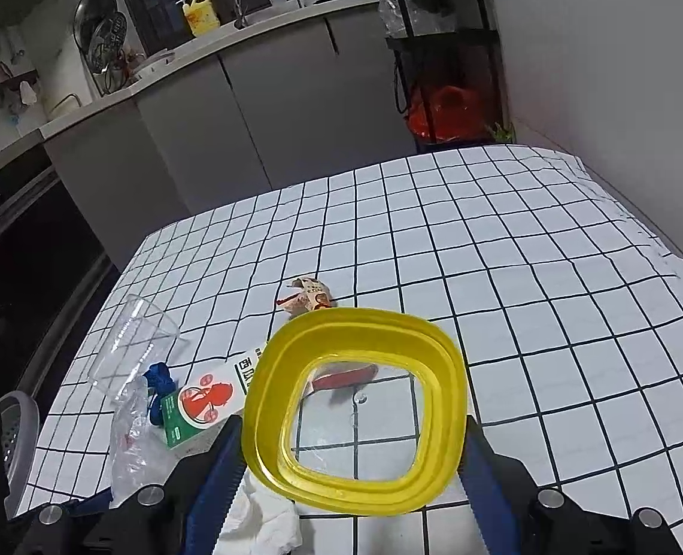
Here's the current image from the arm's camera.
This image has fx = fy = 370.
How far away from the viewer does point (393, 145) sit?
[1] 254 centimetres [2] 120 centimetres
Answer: [2] 120 centimetres
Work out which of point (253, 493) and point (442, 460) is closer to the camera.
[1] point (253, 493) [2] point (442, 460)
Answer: [2] point (442, 460)
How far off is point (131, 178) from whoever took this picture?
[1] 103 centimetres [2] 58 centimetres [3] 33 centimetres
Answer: [1] 103 centimetres
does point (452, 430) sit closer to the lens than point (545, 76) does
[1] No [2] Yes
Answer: [2] Yes
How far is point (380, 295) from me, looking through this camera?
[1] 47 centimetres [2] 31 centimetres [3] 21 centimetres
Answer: [2] 31 centimetres
